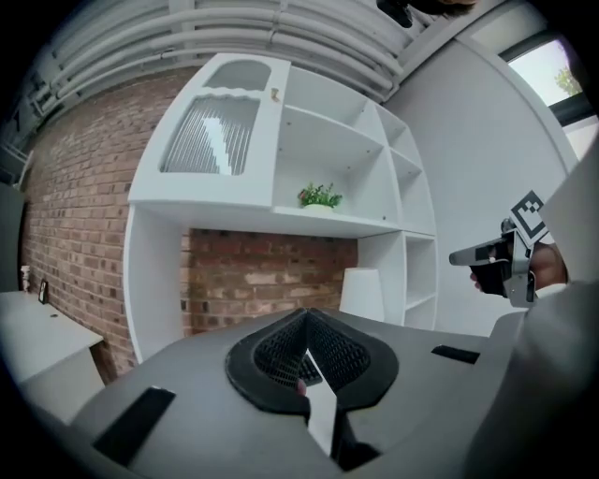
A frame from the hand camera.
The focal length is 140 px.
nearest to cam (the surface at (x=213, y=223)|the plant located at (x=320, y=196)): The surface at (x=213, y=223)
